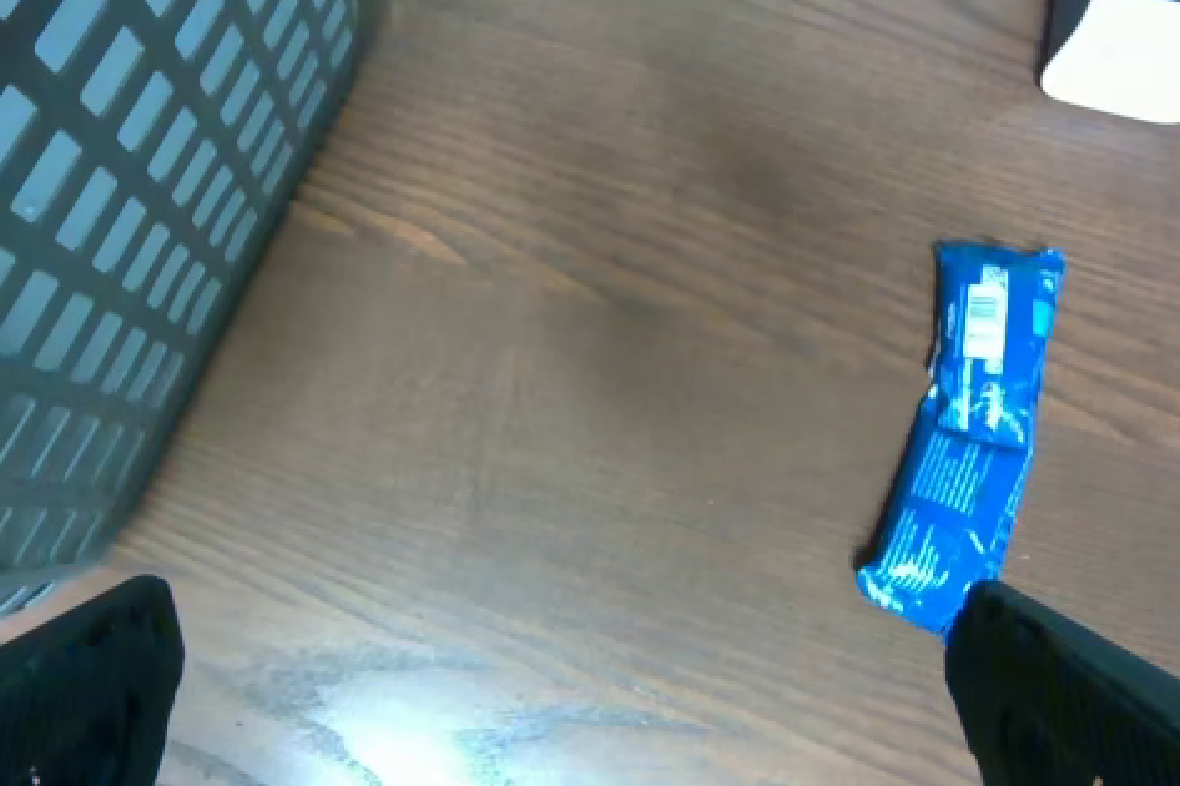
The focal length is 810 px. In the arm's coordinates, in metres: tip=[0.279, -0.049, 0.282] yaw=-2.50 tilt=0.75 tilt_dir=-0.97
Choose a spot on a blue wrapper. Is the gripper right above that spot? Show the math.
Blue wrapper: at (971, 440)
Where the gripper would land: (533, 590)
Error right in the picture ≈ 0.202 m
Error up in the picture ≈ 0.069 m
Picture right, in the arm's axes = (cos(yaw), sin(yaw)) = (cos(-2.50), sin(-2.50)) = (-0.801, -0.598)
Picture up, in the arm's axes = (-sin(yaw), cos(yaw)) = (0.598, -0.801)
Move = error right · picture right + error up · picture up = 0.202 · (-0.801, -0.598) + 0.069 · (0.598, -0.801) = (-0.121, -0.176) m
Target = tip + move = (0.279, -0.049) + (-0.121, -0.176) = (0.158, -0.225) m
Length of the move = √((-0.121)² + (-0.176)²) = 0.214 m
Lined up (within 0.02 m)? 0.214 ≥ 0.02, so no
